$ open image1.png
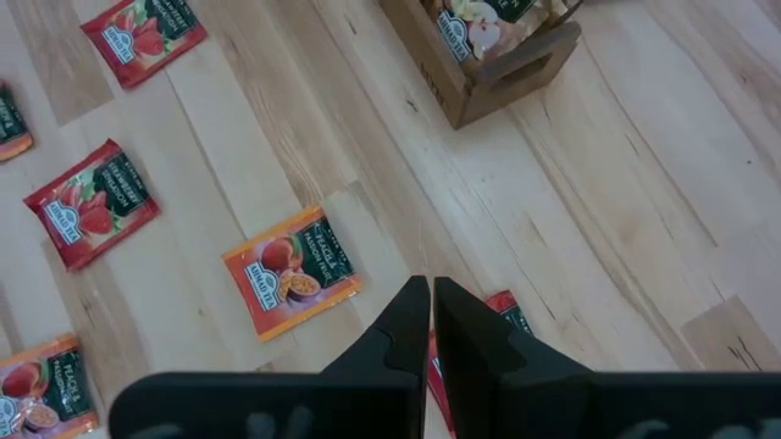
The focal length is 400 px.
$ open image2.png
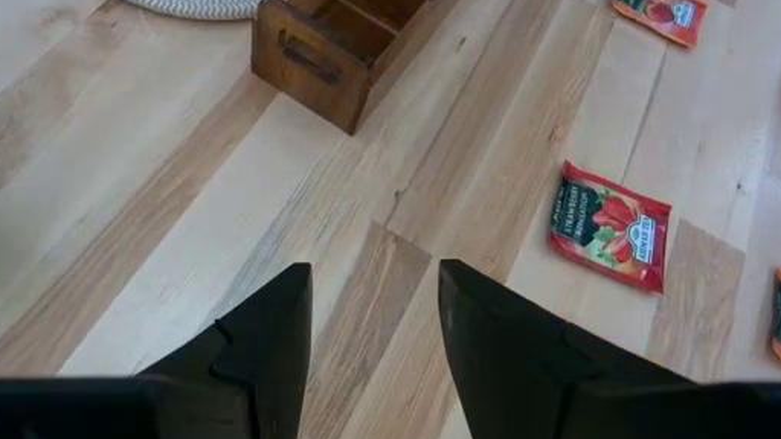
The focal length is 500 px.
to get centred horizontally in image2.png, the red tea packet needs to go left.
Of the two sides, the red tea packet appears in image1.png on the left.
